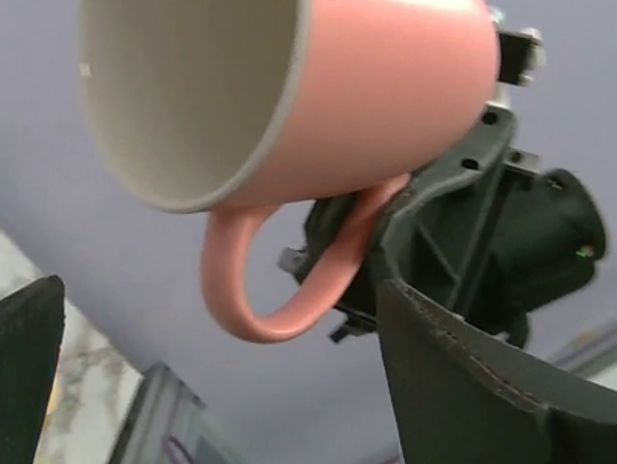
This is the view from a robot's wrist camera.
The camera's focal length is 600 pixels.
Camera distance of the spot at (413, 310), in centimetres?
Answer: approximately 12.4 cm
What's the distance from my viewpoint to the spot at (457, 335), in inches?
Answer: approximately 4.2 in
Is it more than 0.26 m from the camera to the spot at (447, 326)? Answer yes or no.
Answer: no
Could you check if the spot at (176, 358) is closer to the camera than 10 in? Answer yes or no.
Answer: no
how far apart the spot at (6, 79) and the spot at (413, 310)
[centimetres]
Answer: approximately 64.5 cm
